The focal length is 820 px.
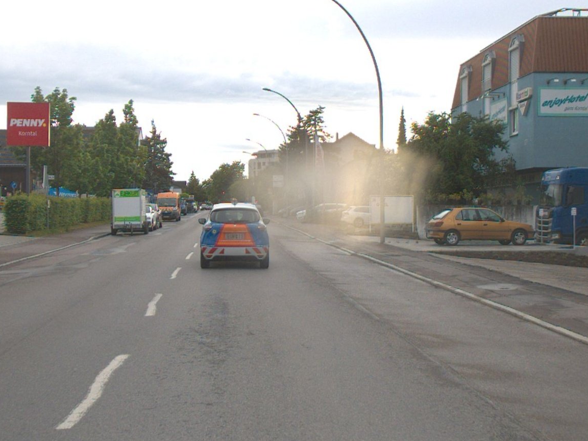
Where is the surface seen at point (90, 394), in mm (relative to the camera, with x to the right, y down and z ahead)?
(-1686, 1368, 6770)

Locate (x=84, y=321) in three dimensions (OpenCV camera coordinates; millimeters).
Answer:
(-2871, 1315, 11219)

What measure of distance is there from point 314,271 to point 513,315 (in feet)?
23.9

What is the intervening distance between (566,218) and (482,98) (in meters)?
19.1

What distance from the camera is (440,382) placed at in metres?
7.33

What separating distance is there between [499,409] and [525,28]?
43.5 m

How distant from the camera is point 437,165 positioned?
45277 millimetres

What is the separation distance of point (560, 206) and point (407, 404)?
30.5 metres

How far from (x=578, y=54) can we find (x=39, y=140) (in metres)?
28.5

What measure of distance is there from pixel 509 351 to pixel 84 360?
4.53 meters

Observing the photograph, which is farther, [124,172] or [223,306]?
[124,172]

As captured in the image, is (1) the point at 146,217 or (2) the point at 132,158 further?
(2) the point at 132,158

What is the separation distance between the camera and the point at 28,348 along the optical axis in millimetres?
9047

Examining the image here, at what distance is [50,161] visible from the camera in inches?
1861

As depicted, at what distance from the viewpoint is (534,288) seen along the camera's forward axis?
51.2ft

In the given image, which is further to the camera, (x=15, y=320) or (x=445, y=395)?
(x=15, y=320)

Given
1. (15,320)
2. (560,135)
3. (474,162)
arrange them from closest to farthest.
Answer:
1. (15,320)
2. (560,135)
3. (474,162)

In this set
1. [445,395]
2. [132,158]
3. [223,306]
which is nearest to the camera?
[445,395]

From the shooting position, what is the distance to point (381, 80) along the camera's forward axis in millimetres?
33285

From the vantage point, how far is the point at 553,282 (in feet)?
55.9

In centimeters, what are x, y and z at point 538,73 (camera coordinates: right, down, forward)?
(1298, -749, 4437)

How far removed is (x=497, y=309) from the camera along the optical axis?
13192 mm

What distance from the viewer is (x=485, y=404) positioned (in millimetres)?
6636
